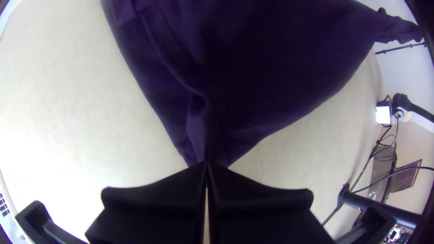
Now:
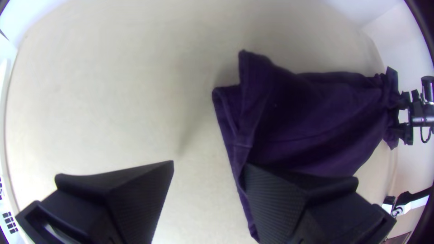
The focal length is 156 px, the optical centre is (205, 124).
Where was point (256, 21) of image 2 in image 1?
out of view
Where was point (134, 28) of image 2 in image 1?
out of view
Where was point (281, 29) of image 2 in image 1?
out of view
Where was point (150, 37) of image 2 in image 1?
out of view
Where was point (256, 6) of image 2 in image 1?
out of view
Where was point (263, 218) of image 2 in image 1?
on the gripper
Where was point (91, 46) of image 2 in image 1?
out of view
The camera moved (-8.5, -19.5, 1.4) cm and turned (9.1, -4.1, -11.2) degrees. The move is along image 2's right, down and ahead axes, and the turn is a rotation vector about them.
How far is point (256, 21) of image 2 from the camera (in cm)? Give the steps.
Match in image 1: out of view, so can't triangulate
Estimated depth ≈ 15.6 cm
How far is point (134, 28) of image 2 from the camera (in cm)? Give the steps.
Match in image 1: out of view, so can't triangulate
Estimated depth ≈ 13.1 cm
